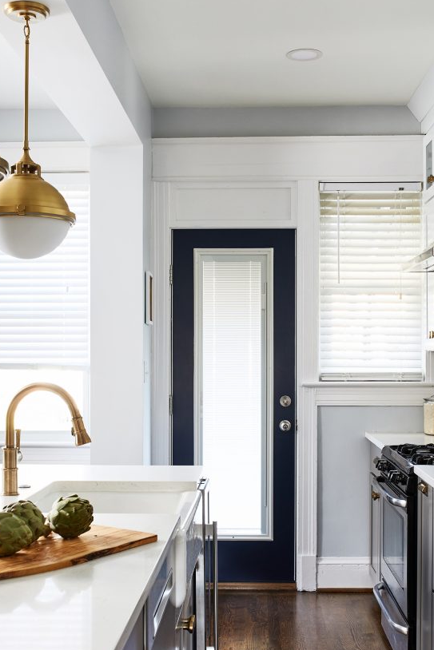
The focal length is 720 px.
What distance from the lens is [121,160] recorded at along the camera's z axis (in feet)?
12.2

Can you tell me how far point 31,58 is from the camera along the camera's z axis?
105 inches

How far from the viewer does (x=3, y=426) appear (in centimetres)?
423

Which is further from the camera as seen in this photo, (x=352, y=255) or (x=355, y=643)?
(x=352, y=255)

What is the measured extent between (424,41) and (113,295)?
6.15ft

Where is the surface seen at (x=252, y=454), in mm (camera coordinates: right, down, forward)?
(202, 746, 4066)

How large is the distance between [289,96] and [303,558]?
2.56 metres

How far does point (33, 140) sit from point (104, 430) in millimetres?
1727

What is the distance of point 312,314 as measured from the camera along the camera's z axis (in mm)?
4028

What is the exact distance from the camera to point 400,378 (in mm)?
4028

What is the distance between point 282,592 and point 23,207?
280 centimetres

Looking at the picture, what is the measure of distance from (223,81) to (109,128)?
69 centimetres

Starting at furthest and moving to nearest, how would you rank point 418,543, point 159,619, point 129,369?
point 129,369 → point 418,543 → point 159,619

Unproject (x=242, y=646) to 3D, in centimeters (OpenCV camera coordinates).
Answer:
(12, 147, 318)

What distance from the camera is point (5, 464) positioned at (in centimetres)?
208

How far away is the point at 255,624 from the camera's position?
344cm

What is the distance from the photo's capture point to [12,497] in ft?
6.81

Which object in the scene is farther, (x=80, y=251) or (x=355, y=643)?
(x=80, y=251)

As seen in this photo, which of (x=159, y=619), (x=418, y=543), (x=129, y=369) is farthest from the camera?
(x=129, y=369)

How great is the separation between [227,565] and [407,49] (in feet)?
9.31

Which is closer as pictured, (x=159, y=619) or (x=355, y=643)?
(x=159, y=619)

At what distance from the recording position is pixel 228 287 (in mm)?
4108

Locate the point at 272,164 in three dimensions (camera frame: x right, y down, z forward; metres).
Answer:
(0.31, -0.90, 4.08)
